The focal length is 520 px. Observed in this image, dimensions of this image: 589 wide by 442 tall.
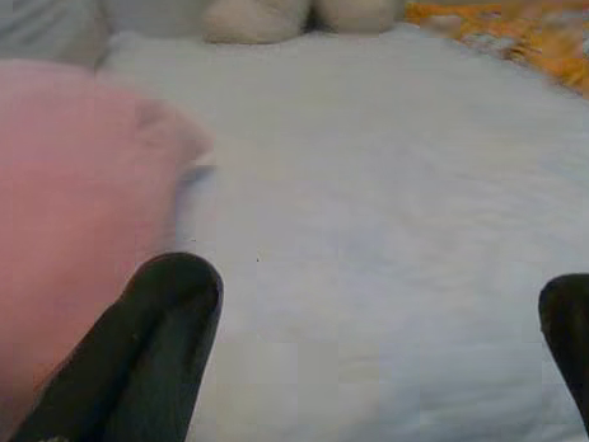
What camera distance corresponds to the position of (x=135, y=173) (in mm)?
429

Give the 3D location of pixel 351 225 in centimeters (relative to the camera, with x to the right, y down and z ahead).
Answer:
(5.8, 0.5, 51.6)

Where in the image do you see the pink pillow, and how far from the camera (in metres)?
[33,215], 0.333 metres

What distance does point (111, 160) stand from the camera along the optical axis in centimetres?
42.2

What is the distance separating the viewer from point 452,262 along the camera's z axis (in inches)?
17.68

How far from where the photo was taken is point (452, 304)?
1.317 feet

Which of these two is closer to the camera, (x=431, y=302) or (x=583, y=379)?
(x=583, y=379)

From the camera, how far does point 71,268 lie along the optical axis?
0.32 metres

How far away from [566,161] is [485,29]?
804 millimetres

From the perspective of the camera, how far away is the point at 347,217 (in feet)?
1.74

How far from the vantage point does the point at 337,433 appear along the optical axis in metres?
0.35

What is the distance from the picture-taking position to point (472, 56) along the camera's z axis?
1.08m

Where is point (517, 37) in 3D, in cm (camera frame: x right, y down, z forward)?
(51.4, -42.5, 116.2)

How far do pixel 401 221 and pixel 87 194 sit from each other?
0.948 feet

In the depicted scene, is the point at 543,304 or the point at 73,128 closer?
the point at 543,304

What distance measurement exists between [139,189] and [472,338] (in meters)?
0.28

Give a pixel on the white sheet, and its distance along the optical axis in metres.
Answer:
[416,254], 0.463 metres

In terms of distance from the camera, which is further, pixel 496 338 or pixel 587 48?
pixel 587 48

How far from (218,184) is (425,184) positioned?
240 millimetres
